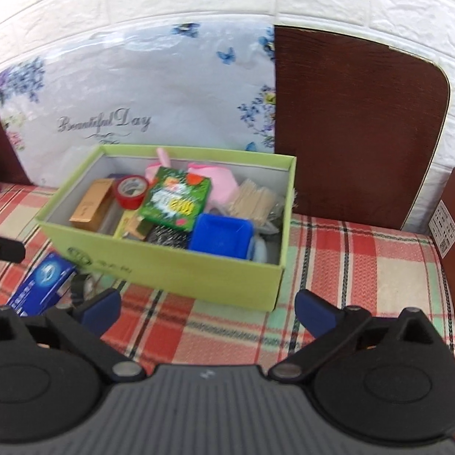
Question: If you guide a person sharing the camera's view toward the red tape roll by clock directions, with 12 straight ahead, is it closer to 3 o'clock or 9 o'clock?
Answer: 9 o'clock

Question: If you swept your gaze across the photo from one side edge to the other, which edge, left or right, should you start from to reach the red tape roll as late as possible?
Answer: right

